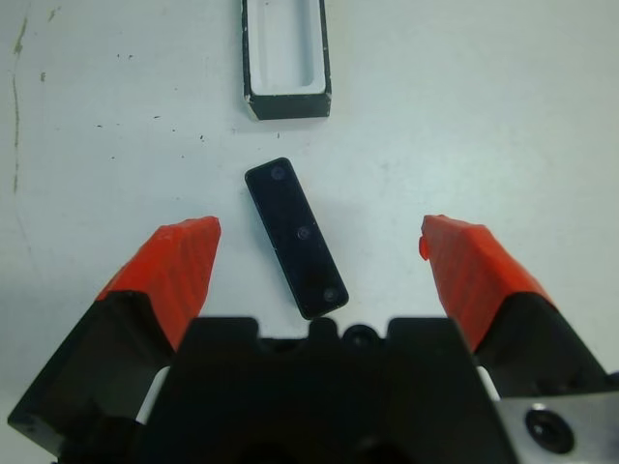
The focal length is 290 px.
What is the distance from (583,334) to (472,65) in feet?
0.58

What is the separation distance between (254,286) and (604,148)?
0.23m

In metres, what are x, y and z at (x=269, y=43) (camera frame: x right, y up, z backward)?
(-0.031, 0.128, -0.178)

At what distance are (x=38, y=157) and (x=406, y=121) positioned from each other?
23.0cm

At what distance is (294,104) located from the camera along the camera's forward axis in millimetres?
166

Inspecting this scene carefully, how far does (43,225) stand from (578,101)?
344mm

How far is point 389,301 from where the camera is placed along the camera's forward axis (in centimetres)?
17.1

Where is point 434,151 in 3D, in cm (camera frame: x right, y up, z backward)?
(7.2, 6.1, -17.8)

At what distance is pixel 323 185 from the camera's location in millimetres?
176

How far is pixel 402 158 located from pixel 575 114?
0.12 m

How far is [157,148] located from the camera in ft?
0.58

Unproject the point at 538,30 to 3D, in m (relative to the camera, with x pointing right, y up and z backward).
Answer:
(0.144, 0.145, -0.184)

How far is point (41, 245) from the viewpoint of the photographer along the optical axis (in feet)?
0.56

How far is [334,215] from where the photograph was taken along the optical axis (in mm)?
175

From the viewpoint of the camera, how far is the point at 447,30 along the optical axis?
0.603ft

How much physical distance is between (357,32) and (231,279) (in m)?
0.17

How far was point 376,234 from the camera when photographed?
175 mm

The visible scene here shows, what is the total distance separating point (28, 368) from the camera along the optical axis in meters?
0.17
